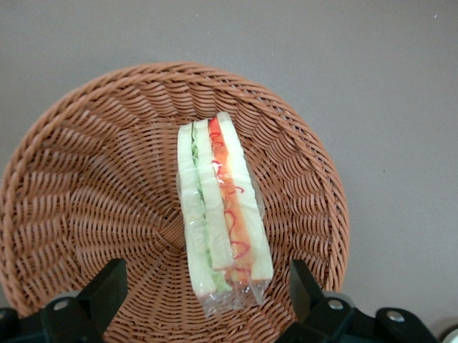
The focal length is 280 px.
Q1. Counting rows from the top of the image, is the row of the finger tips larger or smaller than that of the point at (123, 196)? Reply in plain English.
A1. The row number is larger for the finger tips.

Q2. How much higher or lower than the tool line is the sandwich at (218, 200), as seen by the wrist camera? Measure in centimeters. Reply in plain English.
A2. Shift 3.3 cm up to line up.

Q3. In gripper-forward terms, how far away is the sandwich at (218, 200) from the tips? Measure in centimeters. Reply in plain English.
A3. That'd be 2.2 cm.

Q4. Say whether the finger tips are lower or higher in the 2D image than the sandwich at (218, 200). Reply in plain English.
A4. In the 2D image, the finger tips appear lower than the sandwich at (218, 200).

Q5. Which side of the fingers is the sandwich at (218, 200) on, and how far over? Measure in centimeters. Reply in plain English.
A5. Looks like 0.4 cm to the right.

